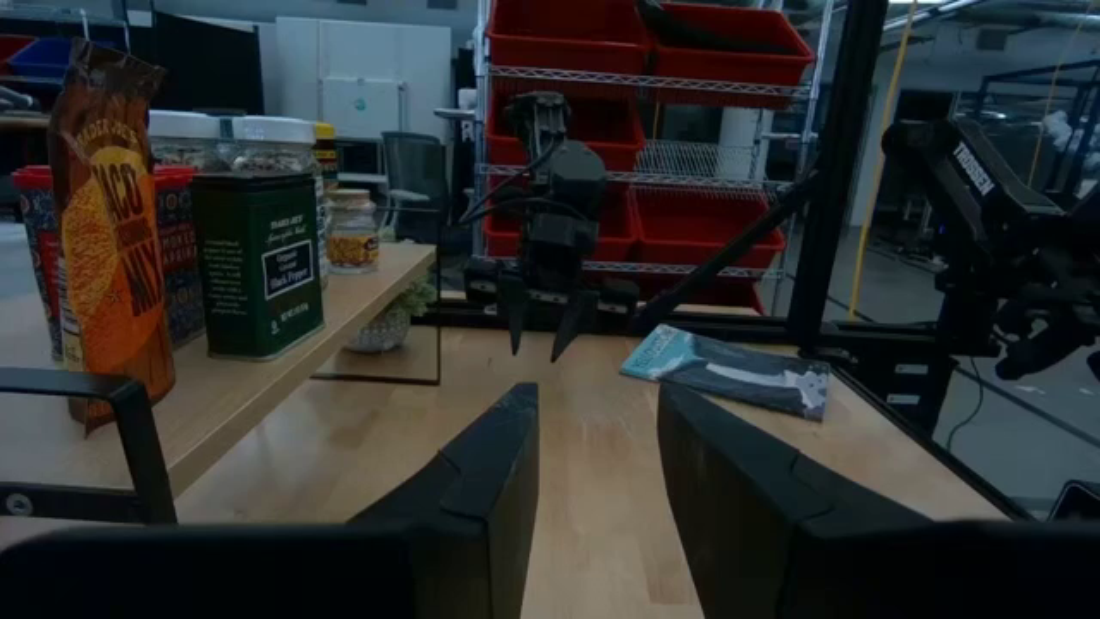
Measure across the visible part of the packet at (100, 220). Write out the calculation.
Physical size ≈ 3.1 cm
Edges: (58, 222), (154, 218)
Size in pixels = sqrt((154 - 58)^2 + (222 - 218)^2) = 96 px
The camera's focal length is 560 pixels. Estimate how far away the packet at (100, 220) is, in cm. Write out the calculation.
Depth = focal length * physical size / size in pixels = 560 * 3.1 / 96 = 18.1 cm
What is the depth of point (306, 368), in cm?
26.2
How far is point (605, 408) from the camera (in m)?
0.545
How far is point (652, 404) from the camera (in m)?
0.560
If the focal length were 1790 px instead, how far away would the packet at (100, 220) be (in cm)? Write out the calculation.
Depth = focal length * physical size / size in pixels = 1790 * 3.1 / 96 = 57.8 cm
